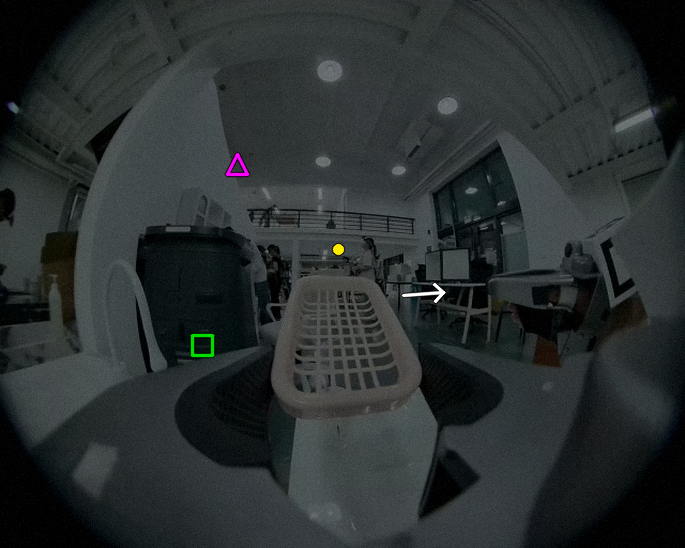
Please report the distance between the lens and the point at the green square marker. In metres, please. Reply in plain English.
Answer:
The depth of the point at the green square marker is 0.53 m.
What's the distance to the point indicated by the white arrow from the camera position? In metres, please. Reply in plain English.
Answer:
The point indicated by the white arrow lies at roughly 2.26 m from the camera.
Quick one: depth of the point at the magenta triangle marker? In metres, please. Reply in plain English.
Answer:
The estimated depth of the point at the magenta triangle marker from the camera is 4.66 m.
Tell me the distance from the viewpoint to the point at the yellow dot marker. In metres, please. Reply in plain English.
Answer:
The point at the yellow dot marker appears at a camera distance of 6.21 m.
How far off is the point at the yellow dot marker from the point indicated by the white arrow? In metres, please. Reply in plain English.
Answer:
The point at the yellow dot marker lies at a distance from the point indicated by the white arrow of about 4.48 m.
